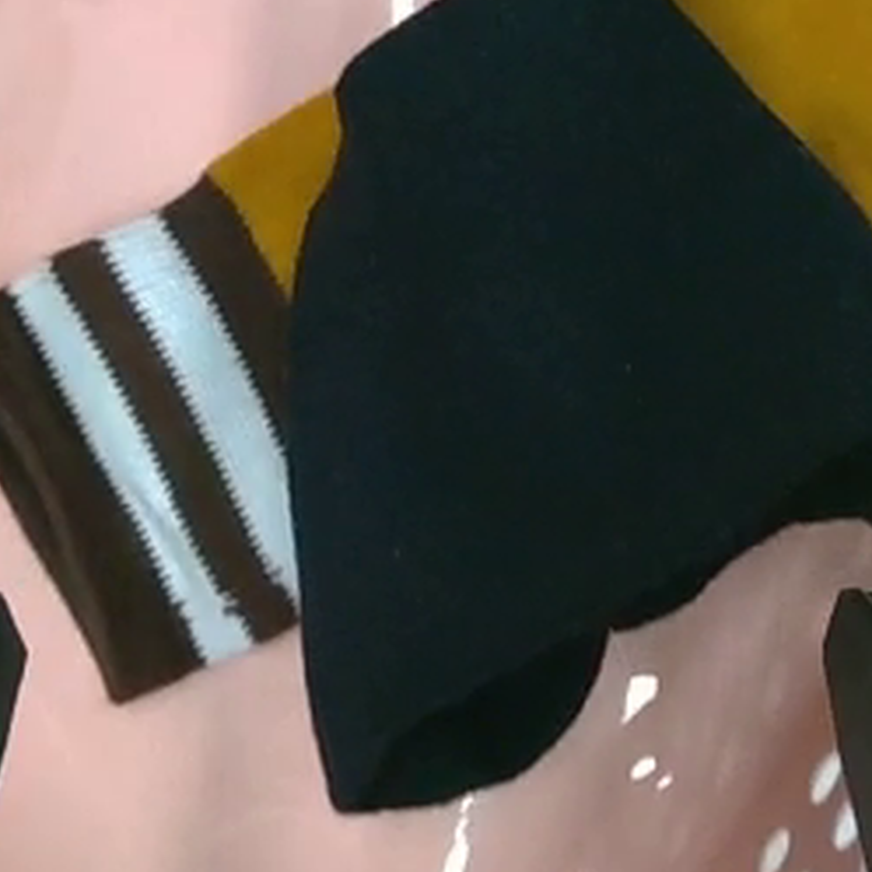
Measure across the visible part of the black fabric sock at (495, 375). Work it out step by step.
Physical size ≈ 8.8 cm
Edges: (295, 503), (820, 168)
Size in the image = sqrt((820 - 295)^2 + (503 - 168)^2) = 623 px
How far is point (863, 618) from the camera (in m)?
0.140
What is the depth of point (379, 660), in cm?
18.2
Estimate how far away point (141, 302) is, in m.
0.222
